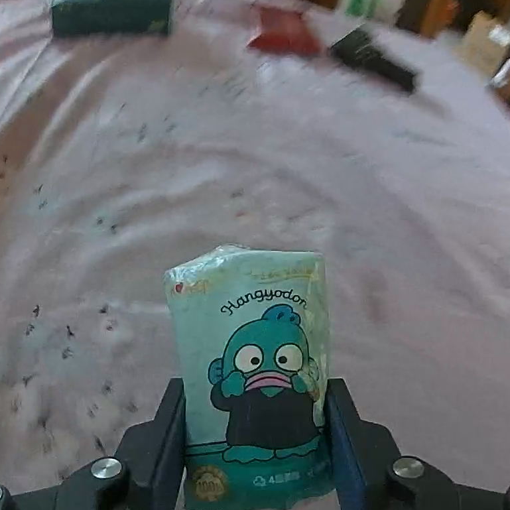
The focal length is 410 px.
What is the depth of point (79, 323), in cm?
20.1
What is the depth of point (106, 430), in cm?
17.4
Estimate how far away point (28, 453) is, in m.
0.158
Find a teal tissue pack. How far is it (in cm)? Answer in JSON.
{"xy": [247, 312], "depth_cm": 10.4}
